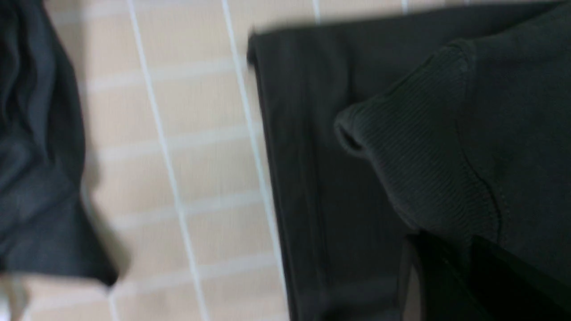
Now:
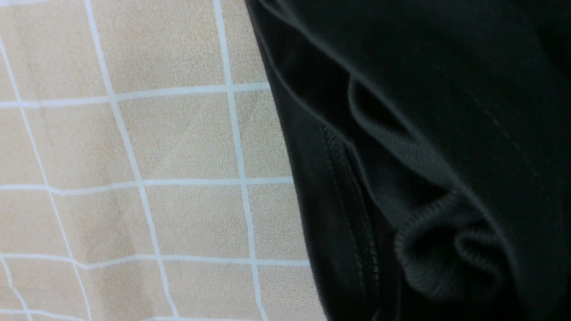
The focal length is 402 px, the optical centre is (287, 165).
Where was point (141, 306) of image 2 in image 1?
out of view
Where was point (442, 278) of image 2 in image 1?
on the gripper
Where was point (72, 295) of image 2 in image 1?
out of view
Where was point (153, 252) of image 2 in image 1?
out of view
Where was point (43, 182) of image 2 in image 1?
out of view
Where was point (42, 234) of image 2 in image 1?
out of view
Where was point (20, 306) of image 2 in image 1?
out of view
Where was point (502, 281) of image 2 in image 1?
on the gripper
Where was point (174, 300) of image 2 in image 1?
out of view
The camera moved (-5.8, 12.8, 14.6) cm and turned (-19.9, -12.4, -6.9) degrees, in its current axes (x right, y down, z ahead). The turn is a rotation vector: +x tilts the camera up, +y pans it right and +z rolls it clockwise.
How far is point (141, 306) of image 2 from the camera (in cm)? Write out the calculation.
Match in image 1: out of view, so can't triangulate
Depth by eye ≈ 21.0 cm
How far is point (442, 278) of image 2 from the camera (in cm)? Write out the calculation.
Match in image 1: it moves with the camera, so can't triangulate
Depth by eye ≈ 9.2 cm
